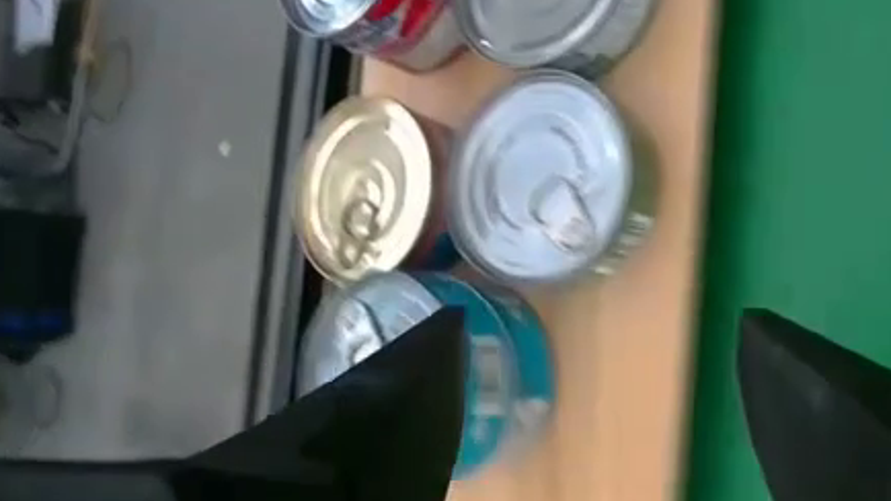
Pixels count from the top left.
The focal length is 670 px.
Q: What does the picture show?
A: Several metal cans stand on a light wooden surface beside a green area, with dark gripper fingers at the bottom of the view.
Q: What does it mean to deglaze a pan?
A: Loosening browned bits with liquid
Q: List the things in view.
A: Cans, wooden surface, green surface, grey floor, dark gripper fingers
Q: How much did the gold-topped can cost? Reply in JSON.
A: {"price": null, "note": "can't tell from the photo"}
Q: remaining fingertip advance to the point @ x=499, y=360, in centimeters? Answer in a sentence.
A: In the gripper's forward direction, the gap from the tips to the point @ x=499, y=360 measures 12.3 cm.
